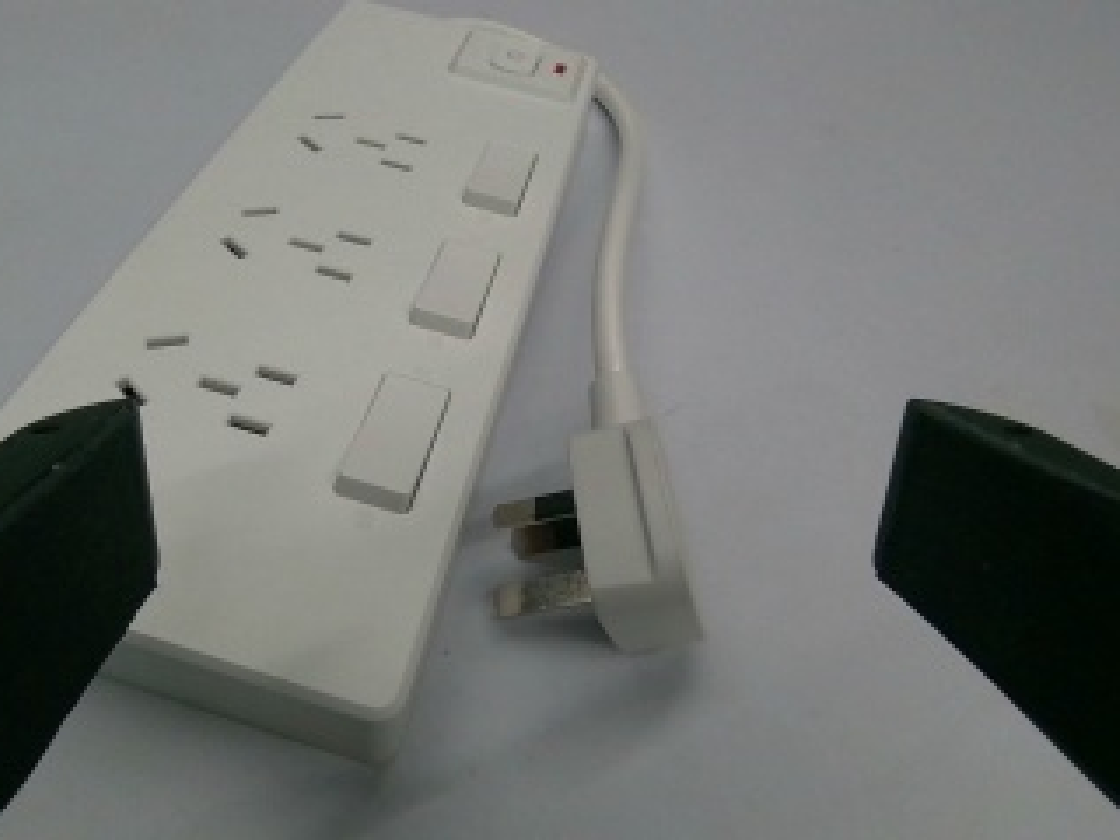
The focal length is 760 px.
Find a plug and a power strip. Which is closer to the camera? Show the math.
Plug: pixel (610, 516), depth: about 13.0 cm
Power strip: pixel (302, 323), depth: about 15.9 cm
Compare the depths: 13.0 < 15.9
Answer: plug
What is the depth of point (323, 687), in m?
0.115
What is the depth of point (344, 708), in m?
0.115
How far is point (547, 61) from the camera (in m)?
0.231
